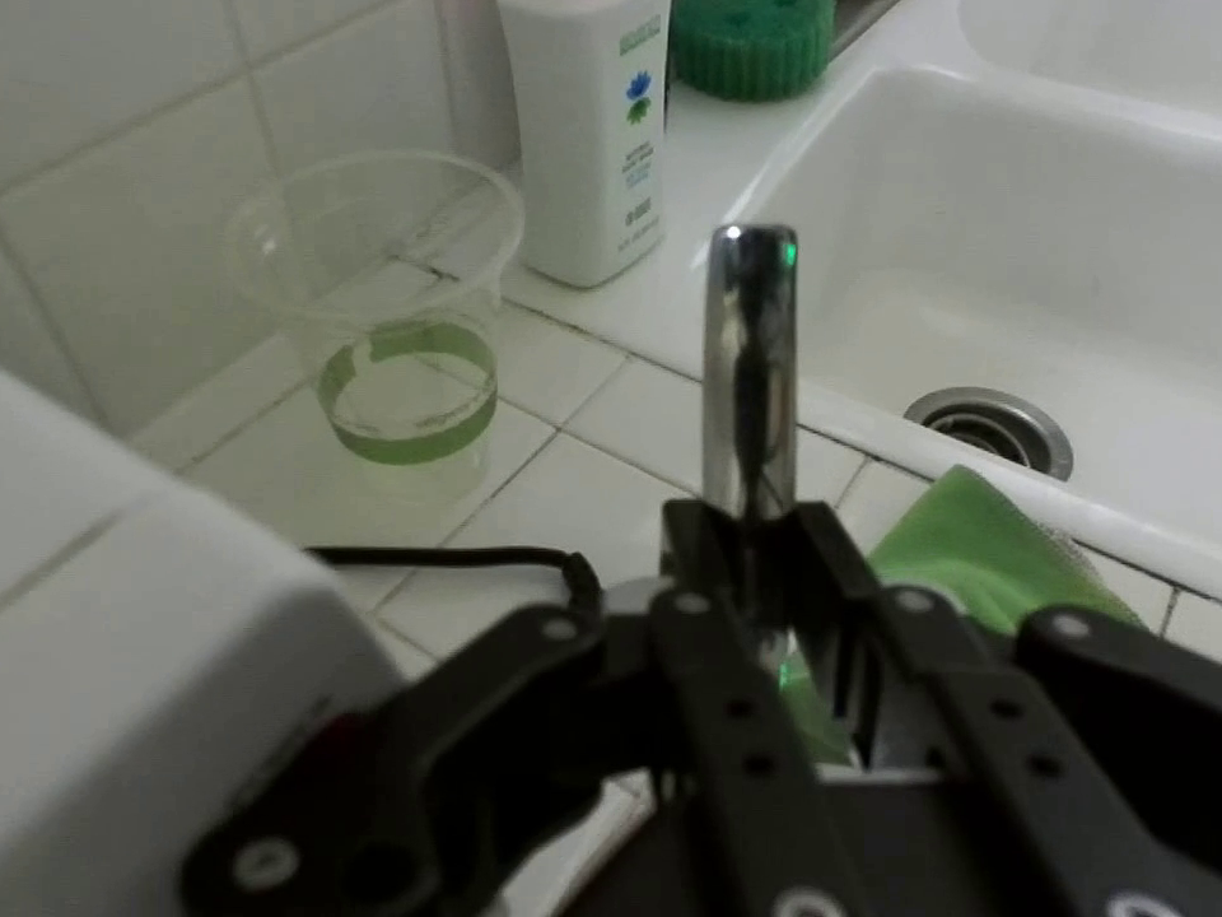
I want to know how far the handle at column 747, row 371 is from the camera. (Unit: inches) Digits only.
6.4

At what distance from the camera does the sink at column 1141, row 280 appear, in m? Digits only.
0.657

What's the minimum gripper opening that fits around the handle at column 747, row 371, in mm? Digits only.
16

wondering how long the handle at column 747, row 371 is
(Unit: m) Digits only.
0.052

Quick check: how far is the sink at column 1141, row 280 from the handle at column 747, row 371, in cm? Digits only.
62.4

